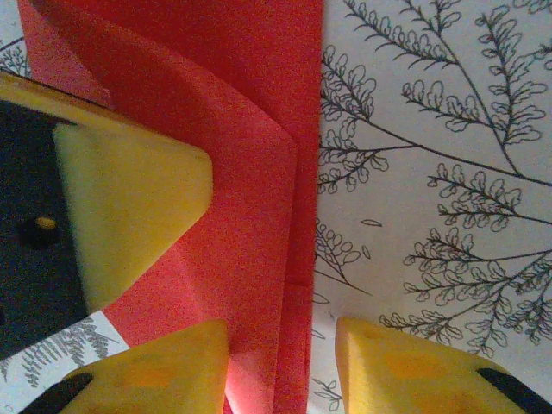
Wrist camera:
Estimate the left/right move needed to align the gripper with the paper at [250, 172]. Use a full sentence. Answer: Seen from the wrist camera, the paper at [250, 172] is offset from the fingertips by 0.8 centimetres left.
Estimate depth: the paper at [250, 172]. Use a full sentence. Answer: In camera coordinates, the paper at [250, 172] has a depth of 8.8 centimetres.
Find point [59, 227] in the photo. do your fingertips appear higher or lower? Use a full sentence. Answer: In the photo, the fingertips appear lower than point [59, 227].
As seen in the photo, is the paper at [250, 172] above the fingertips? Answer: Yes.
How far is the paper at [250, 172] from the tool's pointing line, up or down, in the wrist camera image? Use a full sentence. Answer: In the eye-in-hand camera, the up/down gap between the gripper's aim and the paper at [250, 172] is 4.3 centimetres up.
